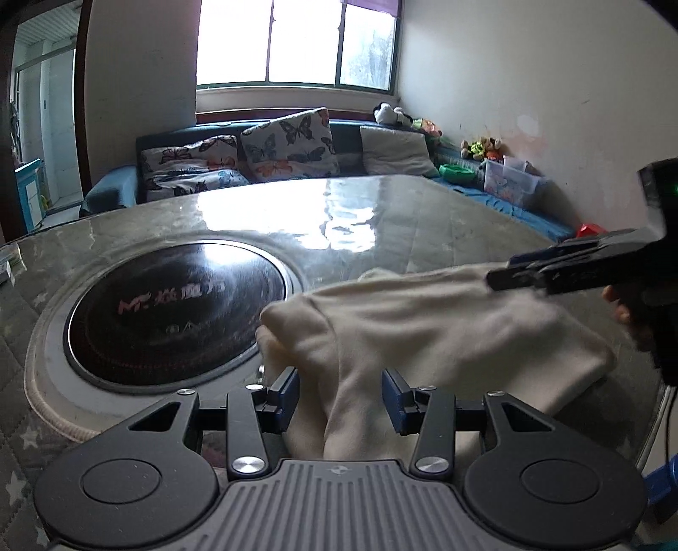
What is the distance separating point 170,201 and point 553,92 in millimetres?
2333

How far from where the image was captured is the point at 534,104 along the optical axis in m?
1.59

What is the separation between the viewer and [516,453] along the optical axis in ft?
0.20

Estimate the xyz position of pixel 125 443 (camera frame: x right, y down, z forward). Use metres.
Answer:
(-0.058, 0.039, 0.063)

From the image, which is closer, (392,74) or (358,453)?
(358,453)

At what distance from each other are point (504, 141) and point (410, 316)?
2411 millimetres

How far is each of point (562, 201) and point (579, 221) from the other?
18.6cm

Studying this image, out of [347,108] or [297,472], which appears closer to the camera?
[297,472]

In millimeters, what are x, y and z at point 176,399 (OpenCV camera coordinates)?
(-54, 33, 89)

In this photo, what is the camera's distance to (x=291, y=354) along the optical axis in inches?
7.64

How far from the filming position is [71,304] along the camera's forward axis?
0.23 m

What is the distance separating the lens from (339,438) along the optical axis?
151 mm

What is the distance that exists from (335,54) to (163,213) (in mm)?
2900

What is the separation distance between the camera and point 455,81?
2086 millimetres

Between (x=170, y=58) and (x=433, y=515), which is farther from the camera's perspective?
(x=170, y=58)

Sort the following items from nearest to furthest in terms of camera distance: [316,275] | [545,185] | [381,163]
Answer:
1. [316,275]
2. [545,185]
3. [381,163]

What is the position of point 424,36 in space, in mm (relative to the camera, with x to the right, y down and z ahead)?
(799, -2490, 2115)

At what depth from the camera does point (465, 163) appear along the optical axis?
211.4 cm

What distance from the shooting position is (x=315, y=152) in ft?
6.21

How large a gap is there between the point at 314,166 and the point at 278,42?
57.75 inches

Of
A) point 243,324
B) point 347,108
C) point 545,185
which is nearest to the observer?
point 243,324

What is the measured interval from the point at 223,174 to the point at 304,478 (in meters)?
1.78

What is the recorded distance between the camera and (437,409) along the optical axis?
0.300 feet
